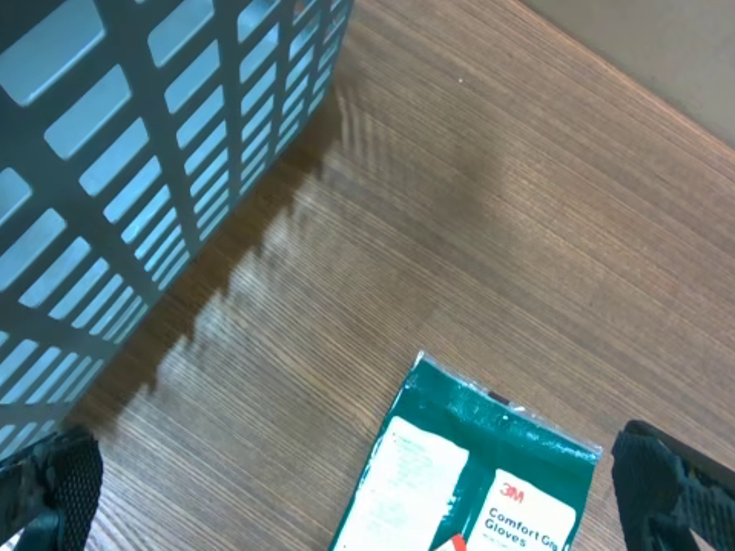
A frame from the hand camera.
<question>Measure the straight-line distance from pixel (332, 154) to pixel (54, 91).
Options: 40.2 centimetres | 27.1 centimetres</question>
<answer>27.1 centimetres</answer>
<question>Can you estimate how far pixel (5, 223) is from pixel (419, 72)?
Options: 35.4 centimetres | 21.9 centimetres</question>
<answer>35.4 centimetres</answer>
<question>the depth at pixel (5, 223)?
Options: 1.2 centimetres | 2.6 centimetres | 5.6 centimetres | 12.4 centimetres</question>
<answer>12.4 centimetres</answer>
<question>Check which of pixel (332, 154) and pixel (54, 91) is farther from the camera.
Options: pixel (54, 91) | pixel (332, 154)</question>
<answer>pixel (332, 154)</answer>
